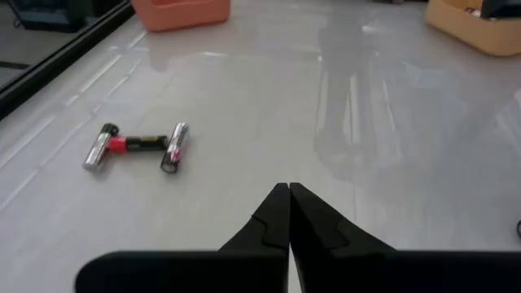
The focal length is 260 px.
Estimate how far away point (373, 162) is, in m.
0.23
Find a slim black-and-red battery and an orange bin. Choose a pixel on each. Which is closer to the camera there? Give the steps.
Slim black-and-red battery: pixel (124, 145), depth ≈ 23.0 cm
Orange bin: pixel (165, 15), depth ≈ 37.6 cm
Comparison: 23.0 < 37.6
Closer to the camera: slim black-and-red battery
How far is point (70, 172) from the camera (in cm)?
22.5
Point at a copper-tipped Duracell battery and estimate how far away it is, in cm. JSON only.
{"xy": [171, 161], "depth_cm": 21.6}
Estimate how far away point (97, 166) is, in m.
0.22
